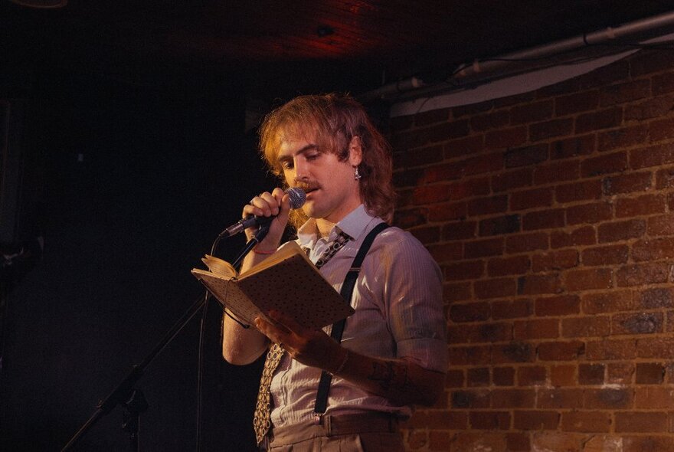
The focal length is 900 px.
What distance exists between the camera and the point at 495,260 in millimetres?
4047

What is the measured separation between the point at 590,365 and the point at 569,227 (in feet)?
1.89

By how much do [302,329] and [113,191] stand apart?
2.74m

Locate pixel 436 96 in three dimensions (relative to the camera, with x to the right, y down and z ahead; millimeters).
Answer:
(489, -636, 4434)

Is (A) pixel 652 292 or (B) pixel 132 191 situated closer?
(A) pixel 652 292

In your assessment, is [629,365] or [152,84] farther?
[152,84]

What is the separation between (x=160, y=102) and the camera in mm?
4551

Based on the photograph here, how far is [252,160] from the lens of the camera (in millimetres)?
4566

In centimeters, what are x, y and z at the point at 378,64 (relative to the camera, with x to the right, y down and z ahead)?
(19, -75, 416)

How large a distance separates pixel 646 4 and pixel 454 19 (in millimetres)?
734

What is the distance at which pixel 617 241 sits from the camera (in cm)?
360

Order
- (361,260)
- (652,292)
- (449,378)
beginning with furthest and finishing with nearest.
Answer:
1. (449,378)
2. (652,292)
3. (361,260)

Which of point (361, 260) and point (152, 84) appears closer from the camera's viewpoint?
point (361, 260)

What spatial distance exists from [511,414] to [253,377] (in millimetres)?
1309

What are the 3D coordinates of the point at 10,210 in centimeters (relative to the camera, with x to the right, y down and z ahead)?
(-135, -6, 372)

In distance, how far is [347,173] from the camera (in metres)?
2.40

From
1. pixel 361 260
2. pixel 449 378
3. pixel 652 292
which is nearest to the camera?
pixel 361 260

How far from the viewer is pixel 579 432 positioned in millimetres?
3586

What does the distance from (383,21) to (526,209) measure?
1048 millimetres

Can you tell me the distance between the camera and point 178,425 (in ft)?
14.3

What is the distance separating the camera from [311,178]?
233cm

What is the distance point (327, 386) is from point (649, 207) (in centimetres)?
199

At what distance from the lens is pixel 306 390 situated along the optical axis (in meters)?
2.08
